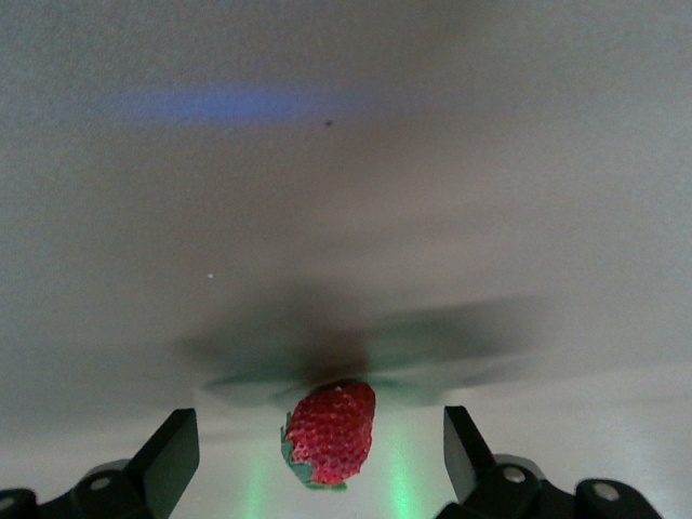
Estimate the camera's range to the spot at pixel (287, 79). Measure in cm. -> 7.0 cm
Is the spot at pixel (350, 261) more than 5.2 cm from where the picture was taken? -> yes
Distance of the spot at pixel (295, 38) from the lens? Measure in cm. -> 6.6 cm
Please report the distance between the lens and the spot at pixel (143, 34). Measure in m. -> 0.065 m
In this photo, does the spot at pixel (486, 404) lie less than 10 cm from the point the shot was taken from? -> no
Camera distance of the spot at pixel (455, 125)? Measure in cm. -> 7.7 cm
